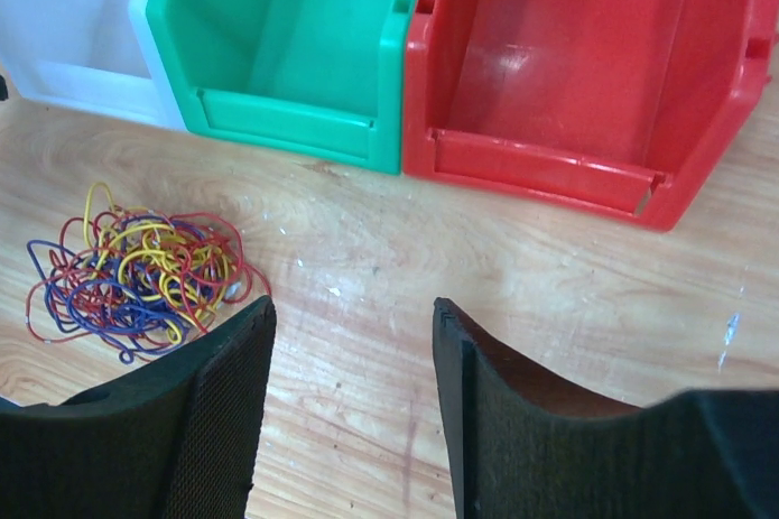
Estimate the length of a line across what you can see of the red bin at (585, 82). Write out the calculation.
Real size: about 12.2 cm
Edge pixels: (404, 105), (754, 105)
Size in pixels = 754 - 404 = 350 px
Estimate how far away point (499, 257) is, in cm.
24.6
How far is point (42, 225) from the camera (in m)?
0.32
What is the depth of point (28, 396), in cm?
31.1
